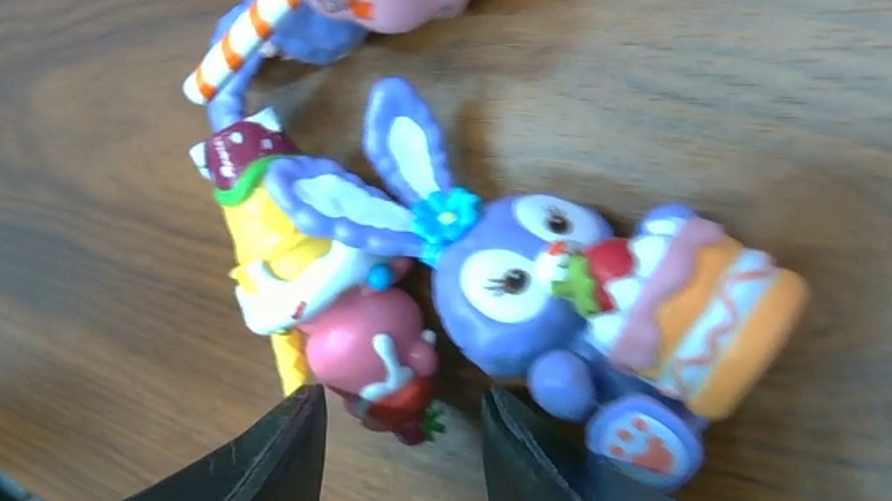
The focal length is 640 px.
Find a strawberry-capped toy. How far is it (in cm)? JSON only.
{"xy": [638, 336], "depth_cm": 9.4}
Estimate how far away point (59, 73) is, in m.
0.229
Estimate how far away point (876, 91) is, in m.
0.100
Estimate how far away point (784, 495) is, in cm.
11.9
